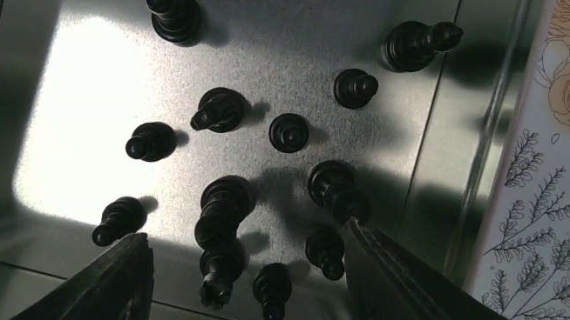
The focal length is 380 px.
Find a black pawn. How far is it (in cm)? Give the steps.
Location: (271, 285)
Edges: (254, 293), (290, 293)
Span in the image = 290 − 254 = 36 px
Real span ≈ 1.5 cm
Depth = focal length × real span ÷ span in the image = 380 × 1.5 ÷ 36 = 15.8 cm
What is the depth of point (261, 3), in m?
0.150
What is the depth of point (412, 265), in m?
0.071
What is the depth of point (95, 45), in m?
0.152
